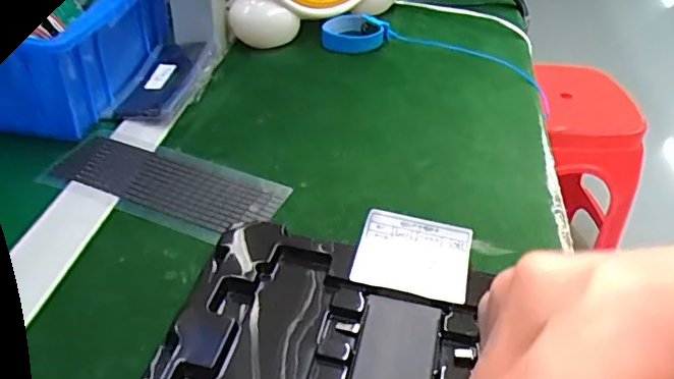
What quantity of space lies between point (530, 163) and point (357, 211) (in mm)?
152

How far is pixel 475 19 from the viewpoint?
0.627 metres

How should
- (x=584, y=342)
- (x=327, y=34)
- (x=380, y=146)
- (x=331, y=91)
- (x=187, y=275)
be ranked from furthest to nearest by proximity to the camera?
1. (x=327, y=34)
2. (x=331, y=91)
3. (x=380, y=146)
4. (x=187, y=275)
5. (x=584, y=342)

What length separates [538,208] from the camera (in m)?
0.397

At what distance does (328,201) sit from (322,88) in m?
0.153

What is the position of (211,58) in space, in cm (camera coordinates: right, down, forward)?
(-11.3, -11.8, 50.9)

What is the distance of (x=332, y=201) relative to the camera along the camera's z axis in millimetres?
390

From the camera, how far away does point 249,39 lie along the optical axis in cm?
58.8

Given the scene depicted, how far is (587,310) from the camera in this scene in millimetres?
112

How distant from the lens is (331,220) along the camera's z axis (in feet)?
1.228

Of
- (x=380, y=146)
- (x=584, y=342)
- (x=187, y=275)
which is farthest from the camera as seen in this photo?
(x=380, y=146)

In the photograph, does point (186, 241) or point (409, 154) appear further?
point (409, 154)

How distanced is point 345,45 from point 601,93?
837 mm

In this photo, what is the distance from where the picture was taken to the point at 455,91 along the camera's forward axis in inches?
19.91

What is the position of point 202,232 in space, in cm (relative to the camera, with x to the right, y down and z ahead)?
(-8.5, 2.7, 35.8)

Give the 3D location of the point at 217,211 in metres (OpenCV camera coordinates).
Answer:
(-0.079, 0.014, 0.374)

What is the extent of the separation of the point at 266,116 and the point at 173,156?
0.088 meters

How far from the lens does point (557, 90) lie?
1.145 metres

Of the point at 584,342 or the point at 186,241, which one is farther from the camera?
the point at 186,241

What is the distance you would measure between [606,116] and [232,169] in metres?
1.030

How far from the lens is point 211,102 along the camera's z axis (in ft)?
1.566

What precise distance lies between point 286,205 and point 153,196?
3.56 inches

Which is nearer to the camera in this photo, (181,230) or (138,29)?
(181,230)
